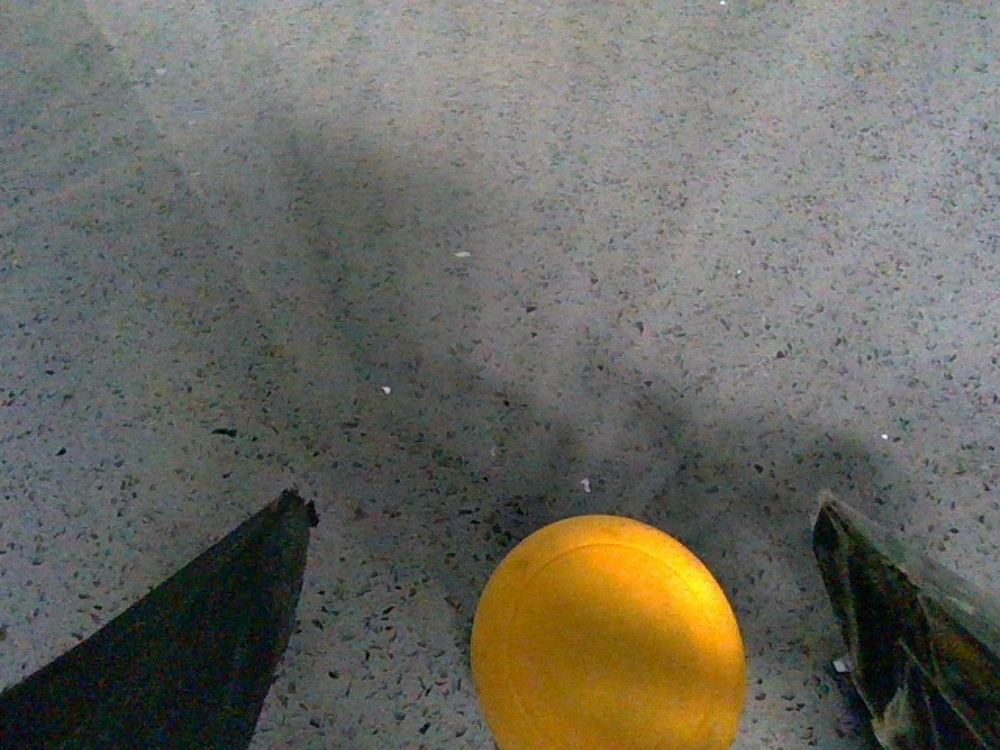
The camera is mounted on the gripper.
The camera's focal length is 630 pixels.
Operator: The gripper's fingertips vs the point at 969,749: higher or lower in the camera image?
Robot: Higher.
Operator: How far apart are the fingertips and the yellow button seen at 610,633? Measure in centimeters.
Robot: Approximately 2.4 cm.
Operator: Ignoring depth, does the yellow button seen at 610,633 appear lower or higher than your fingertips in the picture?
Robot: Lower.
